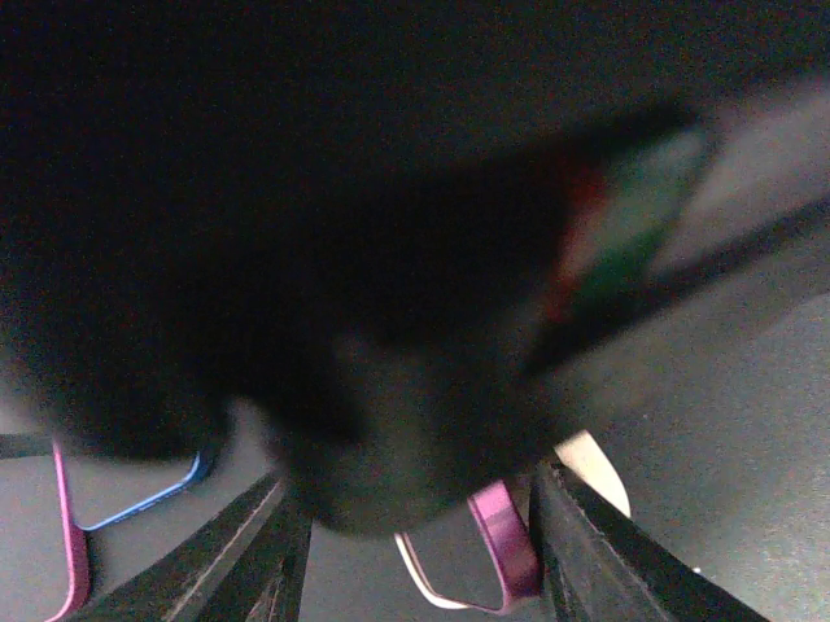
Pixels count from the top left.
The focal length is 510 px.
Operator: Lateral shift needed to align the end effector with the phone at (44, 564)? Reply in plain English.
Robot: Something like 5.9 inches to the left.
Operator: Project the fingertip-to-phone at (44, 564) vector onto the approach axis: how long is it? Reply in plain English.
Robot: The phone at (44, 564): 2.5 inches.
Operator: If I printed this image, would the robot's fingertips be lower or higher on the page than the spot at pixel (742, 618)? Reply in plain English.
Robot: The robot's fingertips are higher in the image.
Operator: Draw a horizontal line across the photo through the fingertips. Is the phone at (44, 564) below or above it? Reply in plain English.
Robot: In the photo, the phone at (44, 564) is below the fingertips.
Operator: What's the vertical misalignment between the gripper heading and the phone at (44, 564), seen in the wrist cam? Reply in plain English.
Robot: Go 4.2 inches down.
